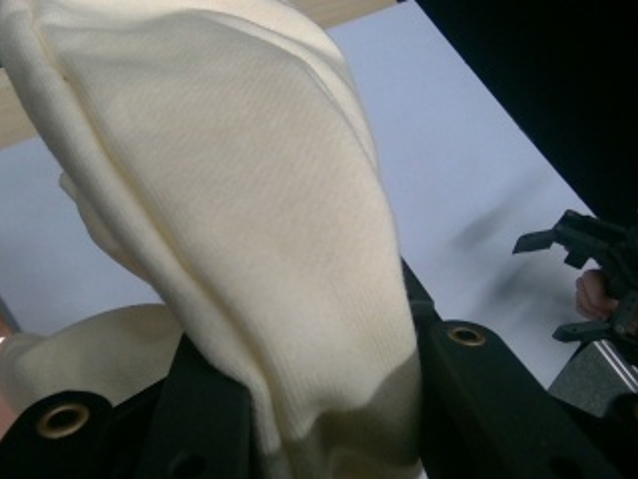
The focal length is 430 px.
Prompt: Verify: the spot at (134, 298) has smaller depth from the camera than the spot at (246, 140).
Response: no

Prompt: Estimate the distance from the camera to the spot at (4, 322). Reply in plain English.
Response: It's 0.244 m away.

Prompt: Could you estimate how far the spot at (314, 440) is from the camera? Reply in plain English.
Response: About 0.073 m.

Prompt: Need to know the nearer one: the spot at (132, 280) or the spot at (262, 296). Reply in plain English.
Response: The spot at (262, 296), it seems.

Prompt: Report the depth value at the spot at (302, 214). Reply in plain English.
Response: Roughly 0.073 m from the viewpoint.

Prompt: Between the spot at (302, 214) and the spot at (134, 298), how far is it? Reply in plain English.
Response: Straight line: 0.330 m.

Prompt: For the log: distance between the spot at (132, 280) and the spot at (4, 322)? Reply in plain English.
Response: Around 0.123 m, point to point.

